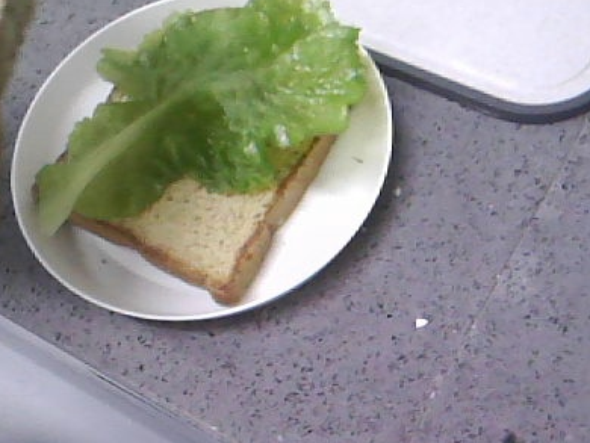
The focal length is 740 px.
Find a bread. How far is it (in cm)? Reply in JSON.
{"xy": [211, 239], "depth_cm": 33.0}
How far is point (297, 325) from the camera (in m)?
0.333
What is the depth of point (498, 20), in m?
0.376
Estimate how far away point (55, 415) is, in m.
1.288
